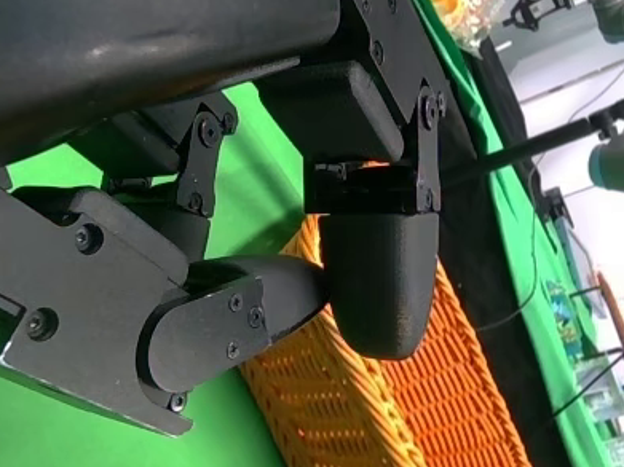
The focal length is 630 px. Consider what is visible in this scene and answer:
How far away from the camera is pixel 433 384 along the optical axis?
47.3 centimetres

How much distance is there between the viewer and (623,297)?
2134 mm

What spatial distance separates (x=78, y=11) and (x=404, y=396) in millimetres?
450

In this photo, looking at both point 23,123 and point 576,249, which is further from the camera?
point 576,249

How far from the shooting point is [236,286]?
10.9 centimetres

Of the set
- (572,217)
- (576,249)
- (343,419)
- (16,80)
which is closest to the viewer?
(16,80)

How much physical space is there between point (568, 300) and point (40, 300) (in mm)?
1182

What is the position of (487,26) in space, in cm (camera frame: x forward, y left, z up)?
(97.1, -27.9, 33.0)

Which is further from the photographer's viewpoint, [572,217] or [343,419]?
[572,217]

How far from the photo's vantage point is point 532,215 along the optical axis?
108.7 cm

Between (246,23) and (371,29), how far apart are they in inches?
1.62

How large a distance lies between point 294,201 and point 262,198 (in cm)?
4.8

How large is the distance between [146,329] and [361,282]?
0.056 m

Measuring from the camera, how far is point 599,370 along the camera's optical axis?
0.985 meters

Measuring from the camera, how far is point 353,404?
0.953 ft

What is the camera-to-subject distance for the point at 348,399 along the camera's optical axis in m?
0.292

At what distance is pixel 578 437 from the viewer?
3.151 feet

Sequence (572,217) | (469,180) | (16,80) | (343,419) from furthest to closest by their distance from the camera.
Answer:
(572,217)
(469,180)
(343,419)
(16,80)

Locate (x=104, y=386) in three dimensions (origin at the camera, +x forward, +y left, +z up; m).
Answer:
(0.087, 0.028, -0.021)

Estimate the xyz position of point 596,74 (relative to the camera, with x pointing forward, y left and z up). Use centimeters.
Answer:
(184.2, -86.7, 48.7)

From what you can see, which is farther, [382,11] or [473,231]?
[473,231]

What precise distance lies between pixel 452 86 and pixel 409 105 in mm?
824

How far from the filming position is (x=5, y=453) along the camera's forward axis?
8.71 inches
